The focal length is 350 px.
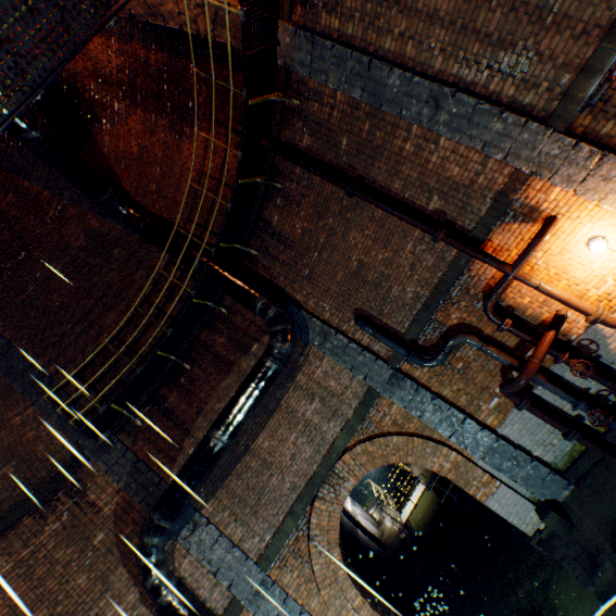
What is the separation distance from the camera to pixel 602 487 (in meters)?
6.72

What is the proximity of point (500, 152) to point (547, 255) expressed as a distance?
2.09 meters

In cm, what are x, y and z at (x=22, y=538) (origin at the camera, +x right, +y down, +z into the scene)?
(-608, 491, 732)

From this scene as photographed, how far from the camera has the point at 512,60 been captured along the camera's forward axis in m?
4.98

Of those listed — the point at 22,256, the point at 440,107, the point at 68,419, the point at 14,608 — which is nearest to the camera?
the point at 440,107

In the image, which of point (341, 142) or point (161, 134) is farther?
point (161, 134)

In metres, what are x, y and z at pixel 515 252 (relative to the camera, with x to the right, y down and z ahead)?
(3.91, -1.04, 6.57)

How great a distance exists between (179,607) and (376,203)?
8.87 m

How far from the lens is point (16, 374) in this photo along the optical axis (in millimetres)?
8907

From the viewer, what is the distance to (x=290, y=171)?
827 cm

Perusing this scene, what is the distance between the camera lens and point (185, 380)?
9586mm

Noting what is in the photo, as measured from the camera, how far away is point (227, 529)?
807 cm

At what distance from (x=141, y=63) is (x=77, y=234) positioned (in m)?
4.78

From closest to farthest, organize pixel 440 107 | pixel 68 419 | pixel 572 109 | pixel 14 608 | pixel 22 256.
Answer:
pixel 572 109, pixel 440 107, pixel 14 608, pixel 68 419, pixel 22 256

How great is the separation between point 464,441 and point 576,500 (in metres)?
2.25

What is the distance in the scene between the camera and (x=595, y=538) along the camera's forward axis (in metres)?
6.36

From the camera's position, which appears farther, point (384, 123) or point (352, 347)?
point (352, 347)

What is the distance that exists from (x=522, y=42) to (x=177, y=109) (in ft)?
24.1

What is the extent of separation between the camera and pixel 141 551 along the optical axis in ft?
23.2

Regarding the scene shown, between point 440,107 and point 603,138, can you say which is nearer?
point 603,138

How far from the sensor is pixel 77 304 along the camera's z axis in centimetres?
989

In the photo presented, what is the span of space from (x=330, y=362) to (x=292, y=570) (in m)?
4.76

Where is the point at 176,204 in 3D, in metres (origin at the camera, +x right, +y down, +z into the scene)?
(-3.68, -2.88, 9.75)
